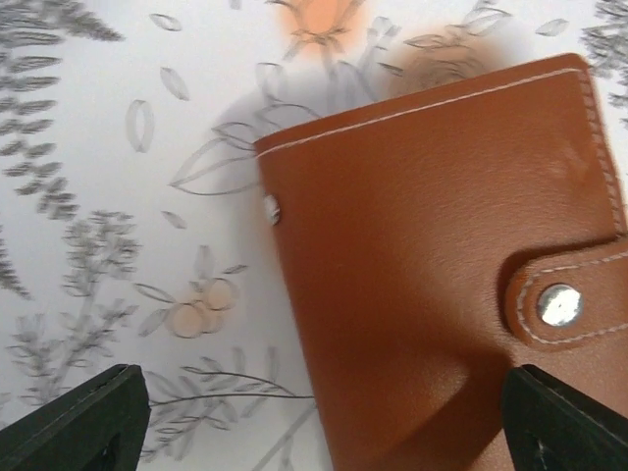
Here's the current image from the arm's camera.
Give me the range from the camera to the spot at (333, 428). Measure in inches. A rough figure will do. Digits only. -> 4
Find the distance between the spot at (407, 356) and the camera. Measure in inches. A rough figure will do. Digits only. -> 4
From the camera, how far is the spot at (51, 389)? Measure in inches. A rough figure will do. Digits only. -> 4
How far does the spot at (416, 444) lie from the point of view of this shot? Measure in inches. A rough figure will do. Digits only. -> 4
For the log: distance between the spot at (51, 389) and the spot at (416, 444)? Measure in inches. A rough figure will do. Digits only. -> 4
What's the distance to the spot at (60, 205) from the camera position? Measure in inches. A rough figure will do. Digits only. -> 4
